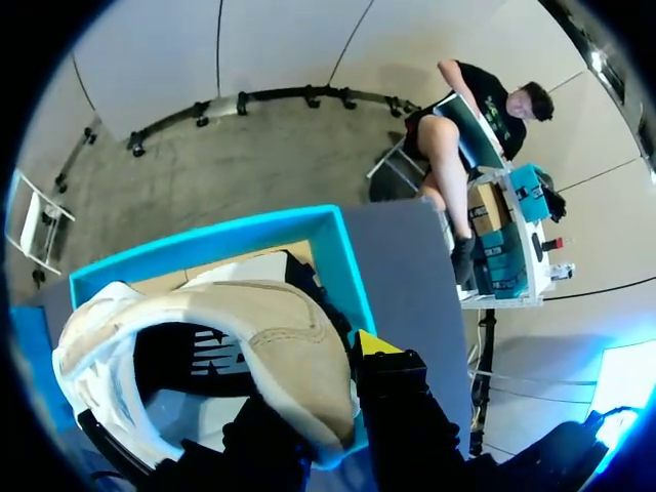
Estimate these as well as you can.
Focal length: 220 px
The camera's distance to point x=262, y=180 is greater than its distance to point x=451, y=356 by 71 cm.
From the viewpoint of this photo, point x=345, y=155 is 137 cm away.
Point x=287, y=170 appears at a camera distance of 120 cm.
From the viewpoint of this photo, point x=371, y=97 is 157 cm away.
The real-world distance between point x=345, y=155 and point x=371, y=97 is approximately 79 cm.
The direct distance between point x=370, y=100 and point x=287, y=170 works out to 111 cm.
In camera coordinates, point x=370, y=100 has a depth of 158 cm.
